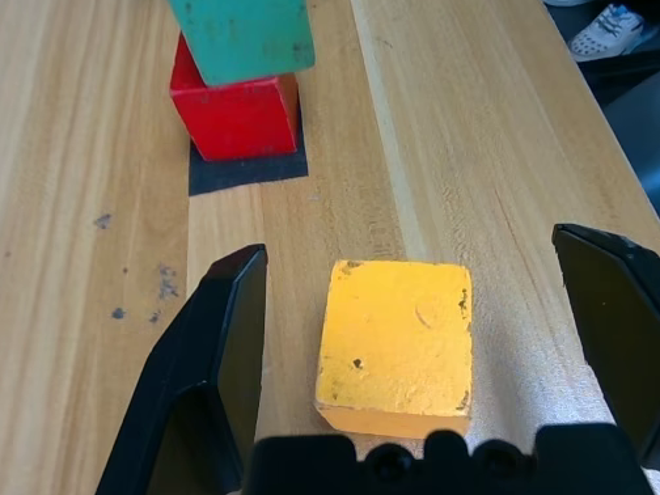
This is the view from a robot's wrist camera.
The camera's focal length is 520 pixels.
**What is the range offset of the spot at x=375, y=60 behind the spot at x=119, y=335? Round it. Tell me briefly.**
About 0.05 m further away.

**Tell me how far into the scene the spot at x=153, y=436 sits, measured from the camera. Round it. Tell me briefly.**
0.07 m or so.

**Camera distance of the spot at x=403, y=356? Round it. Answer in a sentence.**
It's 0.13 m away.

**Pick the farther one: the spot at x=207, y=308 or the spot at x=377, y=8. Answer in a sentence.**
That would be the spot at x=377, y=8.

**If I'm looking through this camera, how far away is the spot at x=144, y=456? Round it. Tell me briefly.**
Approximately 0.07 m.

